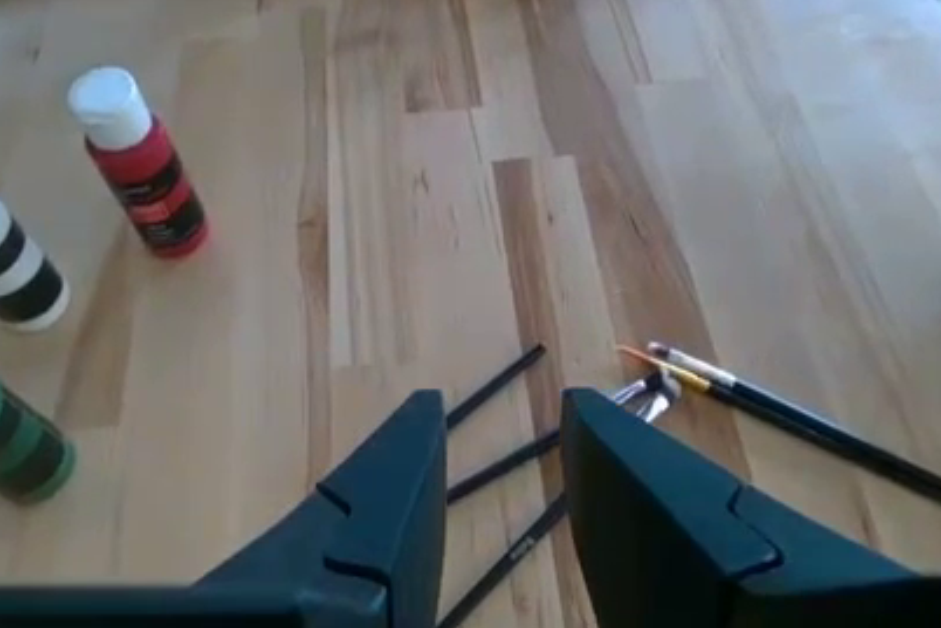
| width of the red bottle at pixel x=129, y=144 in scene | 0.03 m |
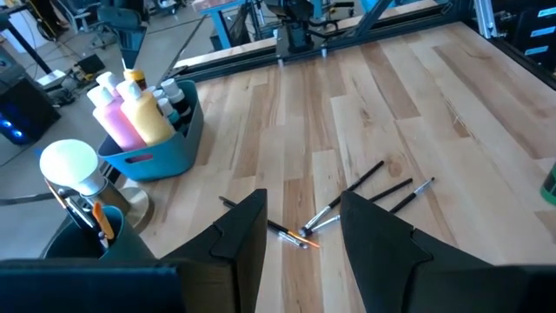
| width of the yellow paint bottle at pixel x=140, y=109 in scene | 0.05 m |
